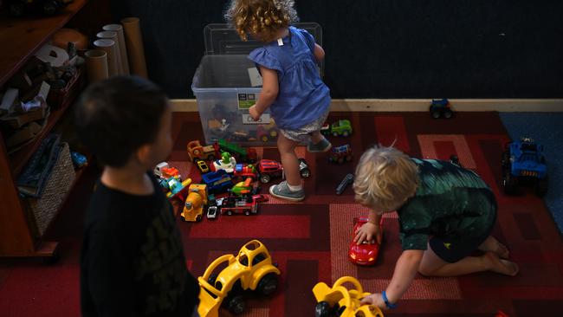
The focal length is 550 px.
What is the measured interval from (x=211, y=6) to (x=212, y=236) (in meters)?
1.11

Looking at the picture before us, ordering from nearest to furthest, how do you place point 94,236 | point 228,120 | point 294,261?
point 94,236 < point 294,261 < point 228,120

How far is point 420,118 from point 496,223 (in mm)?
794

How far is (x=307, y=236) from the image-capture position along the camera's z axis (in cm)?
204

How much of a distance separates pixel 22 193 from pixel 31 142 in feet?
0.59

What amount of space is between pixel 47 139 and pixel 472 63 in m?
1.93

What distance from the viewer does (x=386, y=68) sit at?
8.84ft

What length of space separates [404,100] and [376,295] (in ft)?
4.59

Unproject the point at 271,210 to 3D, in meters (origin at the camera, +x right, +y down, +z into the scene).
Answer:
(-0.04, 0.21, 2.17)

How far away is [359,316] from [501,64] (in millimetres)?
1634

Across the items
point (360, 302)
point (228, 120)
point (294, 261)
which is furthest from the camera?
point (228, 120)

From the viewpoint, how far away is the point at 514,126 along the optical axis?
2.62 m

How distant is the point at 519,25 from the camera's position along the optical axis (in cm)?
254

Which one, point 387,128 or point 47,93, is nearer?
point 47,93

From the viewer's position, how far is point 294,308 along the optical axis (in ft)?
5.79

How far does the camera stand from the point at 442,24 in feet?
8.39

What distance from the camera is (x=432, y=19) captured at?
2547 millimetres

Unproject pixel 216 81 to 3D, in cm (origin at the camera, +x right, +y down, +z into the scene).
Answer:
(-32, -37, 268)

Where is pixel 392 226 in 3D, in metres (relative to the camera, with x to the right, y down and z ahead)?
(0.42, 0.26, 2.09)

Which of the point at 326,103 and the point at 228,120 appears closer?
the point at 326,103

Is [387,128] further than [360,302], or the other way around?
[387,128]

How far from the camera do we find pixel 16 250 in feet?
6.31

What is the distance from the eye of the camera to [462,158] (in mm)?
2416
